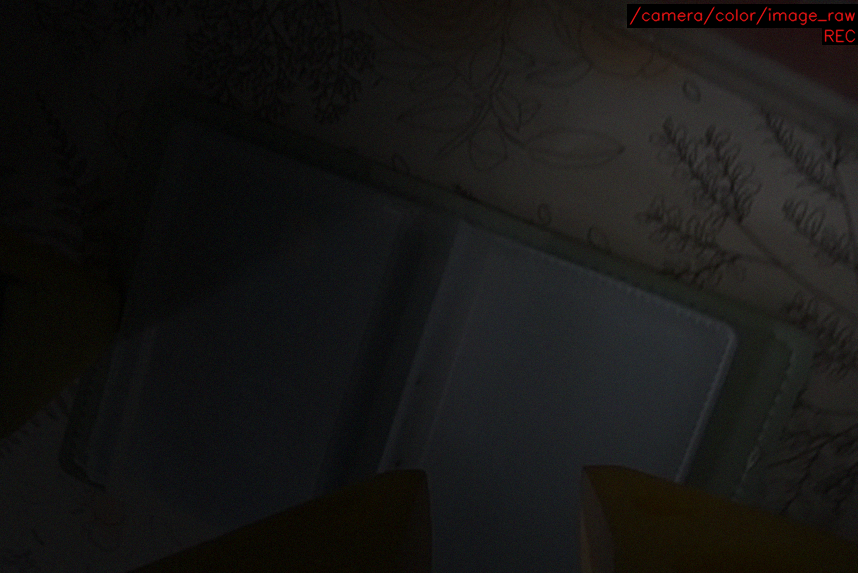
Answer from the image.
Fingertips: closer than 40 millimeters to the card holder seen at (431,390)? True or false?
false
